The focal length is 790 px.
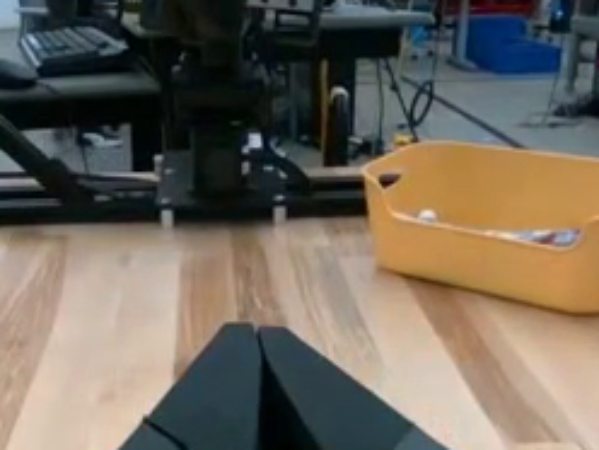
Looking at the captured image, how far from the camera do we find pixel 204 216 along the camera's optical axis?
0.76 m

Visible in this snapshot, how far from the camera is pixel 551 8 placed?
595.9 cm

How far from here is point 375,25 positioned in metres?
1.26

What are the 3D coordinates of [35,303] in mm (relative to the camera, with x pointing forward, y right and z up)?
(572, -201, -60)

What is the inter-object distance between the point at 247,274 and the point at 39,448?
0.27 meters

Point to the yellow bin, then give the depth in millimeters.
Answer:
(520,257), 578 millimeters

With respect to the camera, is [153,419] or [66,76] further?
[66,76]

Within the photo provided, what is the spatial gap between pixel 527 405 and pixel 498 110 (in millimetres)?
5087

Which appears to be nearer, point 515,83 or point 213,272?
point 213,272

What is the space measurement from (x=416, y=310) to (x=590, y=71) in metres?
5.81

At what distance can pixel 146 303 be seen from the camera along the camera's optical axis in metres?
0.58

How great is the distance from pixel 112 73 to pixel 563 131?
13.901 feet

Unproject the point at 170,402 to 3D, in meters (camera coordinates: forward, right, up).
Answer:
(0.077, -0.013, -0.018)

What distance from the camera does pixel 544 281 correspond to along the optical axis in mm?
577

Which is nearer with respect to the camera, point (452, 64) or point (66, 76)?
point (66, 76)

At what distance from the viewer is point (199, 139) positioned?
29.58 inches

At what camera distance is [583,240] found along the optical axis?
21.82 inches

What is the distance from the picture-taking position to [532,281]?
1.910 ft
